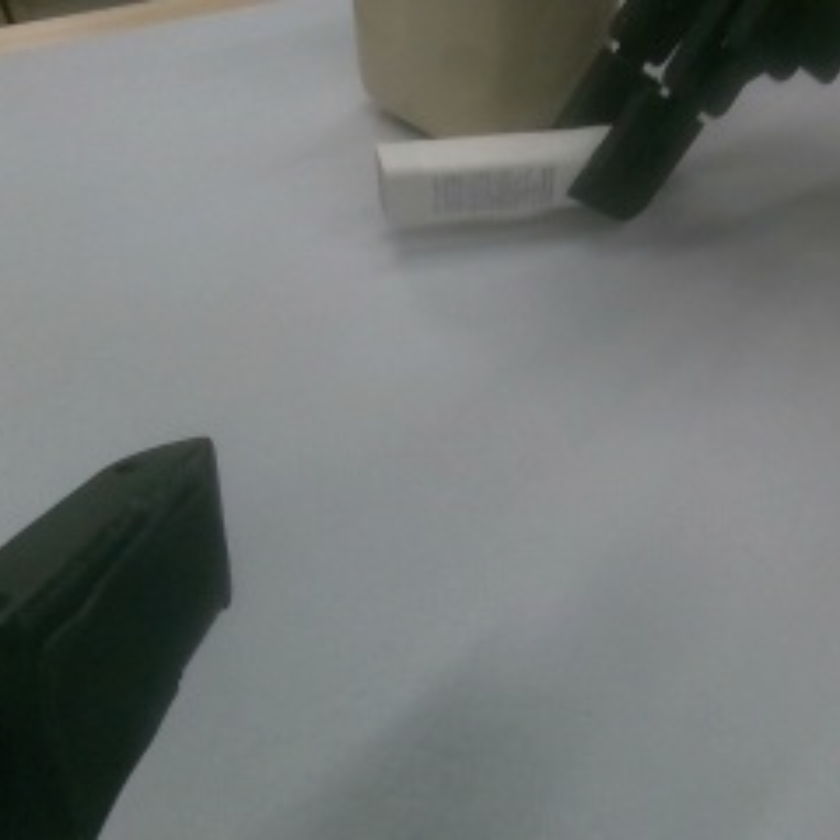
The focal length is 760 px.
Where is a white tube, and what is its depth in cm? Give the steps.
Location: (481, 176)
Endpoints: (381, 186), (576, 172)
Size in pixels = sqrt((576 - 381)^2 + (186 - 172)^2) = 196 px
Real size ≈ 6.1 cm
Depth = focal length * real size / size in pixels = 760 * 6.1 / 196 = 23.7 cm
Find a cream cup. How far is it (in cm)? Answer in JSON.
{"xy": [470, 61], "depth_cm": 25.5}
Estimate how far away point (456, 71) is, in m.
0.26
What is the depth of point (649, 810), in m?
0.13
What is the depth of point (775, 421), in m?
0.20
